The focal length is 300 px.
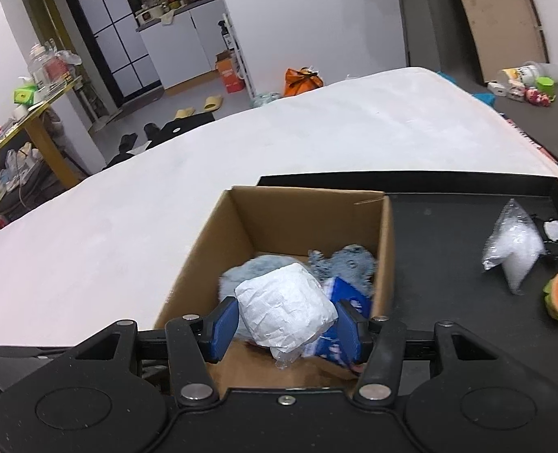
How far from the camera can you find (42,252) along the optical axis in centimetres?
53.8

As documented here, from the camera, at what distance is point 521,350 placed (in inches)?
7.78

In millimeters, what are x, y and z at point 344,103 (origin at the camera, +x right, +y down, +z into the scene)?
(134, -253, 579)

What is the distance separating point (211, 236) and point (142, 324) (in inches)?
6.85

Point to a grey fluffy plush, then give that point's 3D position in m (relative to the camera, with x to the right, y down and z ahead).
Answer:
[354, 262], at (0.070, 0.033, 0.277)

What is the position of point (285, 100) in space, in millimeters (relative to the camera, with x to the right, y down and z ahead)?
(13, -290, 660)

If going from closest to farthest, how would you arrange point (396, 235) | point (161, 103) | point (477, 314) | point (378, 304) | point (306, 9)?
point (378, 304), point (477, 314), point (396, 235), point (306, 9), point (161, 103)

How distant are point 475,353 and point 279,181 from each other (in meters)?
0.354

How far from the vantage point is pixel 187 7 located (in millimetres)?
2030

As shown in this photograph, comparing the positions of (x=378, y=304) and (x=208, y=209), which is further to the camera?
(x=208, y=209)

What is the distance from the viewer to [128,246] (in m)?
0.455

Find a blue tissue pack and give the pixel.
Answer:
(354, 300)

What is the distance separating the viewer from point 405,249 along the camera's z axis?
0.311 metres

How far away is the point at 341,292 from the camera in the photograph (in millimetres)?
236

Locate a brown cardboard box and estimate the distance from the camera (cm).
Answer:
(197,256), 24.7 cm

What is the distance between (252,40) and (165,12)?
1.501m

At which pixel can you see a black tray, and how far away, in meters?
(441, 248), 0.297 meters

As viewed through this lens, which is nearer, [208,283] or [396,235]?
[208,283]

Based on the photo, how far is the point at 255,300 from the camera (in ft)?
0.435

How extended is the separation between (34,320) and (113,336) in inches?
20.75

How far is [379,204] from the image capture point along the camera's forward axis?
24.5 cm
